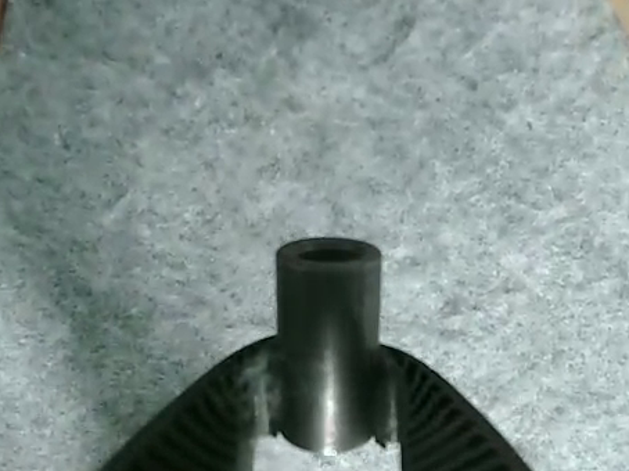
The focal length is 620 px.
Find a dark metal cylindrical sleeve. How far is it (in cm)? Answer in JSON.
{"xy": [326, 276], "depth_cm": 11.0}
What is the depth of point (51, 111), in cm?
21.5
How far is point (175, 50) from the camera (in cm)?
21.2
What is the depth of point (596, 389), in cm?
25.9
